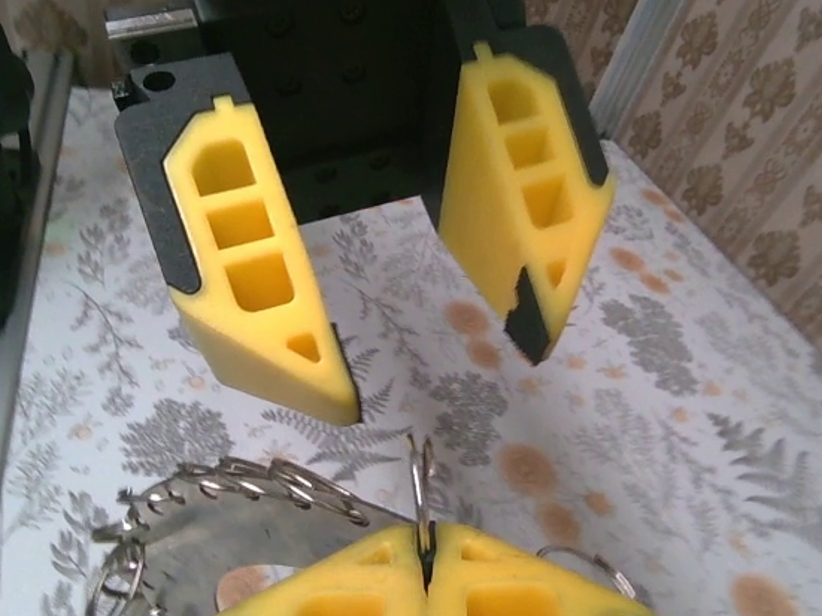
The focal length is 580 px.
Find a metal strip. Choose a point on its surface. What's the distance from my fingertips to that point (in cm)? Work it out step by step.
Where the fingertips would meet: at (424, 555), depth ≈ 9.3 cm
Metal strip: at (613, 81), depth ≈ 86.5 cm
Ahead = object depth − fingertip depth = 86.5 − 9.3 = 77.2 cm
Right of the fingertips ≈ 29.2 cm
Down from the fingertips ≈ -41.3 cm
Distance = √(ahead² + right² + down²) = √(77.2² + 29.2² + (-41.3)²) = 92.3 cm
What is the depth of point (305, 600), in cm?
7.0
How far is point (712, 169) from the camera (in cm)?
75.6
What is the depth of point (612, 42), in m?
0.836
